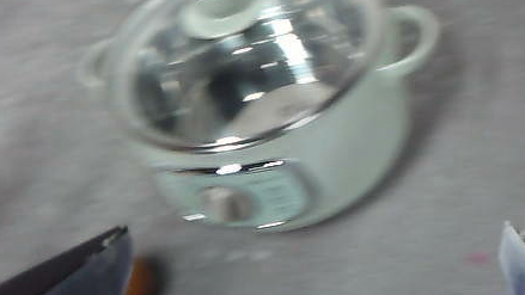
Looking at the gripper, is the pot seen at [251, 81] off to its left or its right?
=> Left
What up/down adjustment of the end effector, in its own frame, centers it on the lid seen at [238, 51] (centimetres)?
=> Down: 3.9 cm
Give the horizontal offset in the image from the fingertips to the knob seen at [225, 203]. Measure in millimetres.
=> Left: 74 mm
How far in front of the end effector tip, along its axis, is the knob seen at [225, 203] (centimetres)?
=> Roughly 22.9 cm
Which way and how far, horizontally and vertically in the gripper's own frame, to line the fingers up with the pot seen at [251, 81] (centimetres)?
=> Left: 7.7 cm; down: 7.2 cm
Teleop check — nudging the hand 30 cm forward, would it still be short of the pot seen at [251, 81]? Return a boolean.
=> True
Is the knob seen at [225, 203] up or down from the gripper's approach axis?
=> Down
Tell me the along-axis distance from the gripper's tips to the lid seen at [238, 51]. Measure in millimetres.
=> Roughly 399 mm
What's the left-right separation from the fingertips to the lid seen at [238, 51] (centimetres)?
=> Left: 8.6 cm
